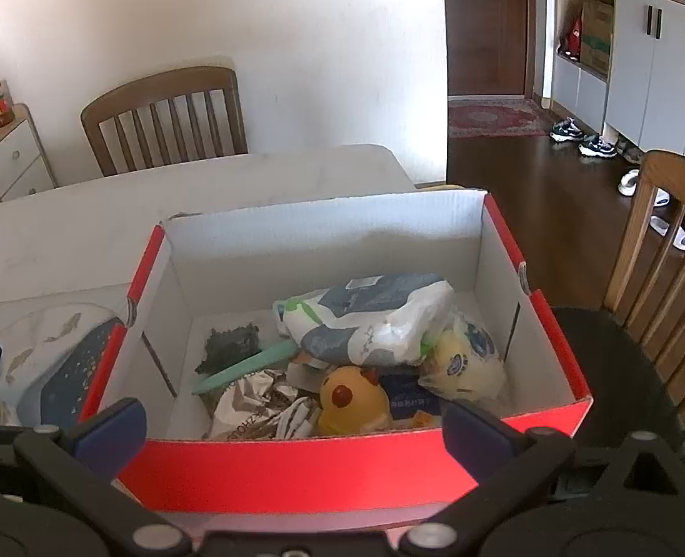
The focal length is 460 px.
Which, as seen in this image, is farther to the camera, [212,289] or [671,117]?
[671,117]

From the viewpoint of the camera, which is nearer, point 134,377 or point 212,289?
point 134,377

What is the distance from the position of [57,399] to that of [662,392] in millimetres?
887

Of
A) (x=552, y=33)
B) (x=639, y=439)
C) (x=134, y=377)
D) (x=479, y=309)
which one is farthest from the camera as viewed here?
(x=552, y=33)

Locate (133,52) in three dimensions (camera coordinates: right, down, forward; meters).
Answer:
(-0.582, -0.659, 1.125)

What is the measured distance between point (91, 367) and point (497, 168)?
7.154 feet

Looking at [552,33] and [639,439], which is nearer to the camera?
[639,439]

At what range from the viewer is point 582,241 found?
173.1cm

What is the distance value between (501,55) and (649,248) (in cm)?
176.4

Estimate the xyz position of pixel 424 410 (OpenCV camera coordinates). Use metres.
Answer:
(0.060, 0.094, 0.322)

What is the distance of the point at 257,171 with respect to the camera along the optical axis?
668 millimetres

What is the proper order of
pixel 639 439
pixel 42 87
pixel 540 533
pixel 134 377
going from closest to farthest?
pixel 540 533
pixel 639 439
pixel 134 377
pixel 42 87

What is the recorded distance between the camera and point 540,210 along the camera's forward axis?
1.907 m

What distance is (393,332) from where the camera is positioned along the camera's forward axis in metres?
0.273

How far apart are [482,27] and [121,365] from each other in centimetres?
309.1

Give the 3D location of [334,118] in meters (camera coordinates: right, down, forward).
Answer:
(-0.019, -0.480, 1.342)

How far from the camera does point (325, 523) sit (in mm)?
277

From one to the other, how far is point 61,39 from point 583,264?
1942 mm

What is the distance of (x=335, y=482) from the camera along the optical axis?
0.243m

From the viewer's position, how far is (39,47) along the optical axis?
1.047 meters

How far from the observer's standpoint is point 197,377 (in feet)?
1.230

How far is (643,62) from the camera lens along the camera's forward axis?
67.75 inches

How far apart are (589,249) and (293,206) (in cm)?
167.5
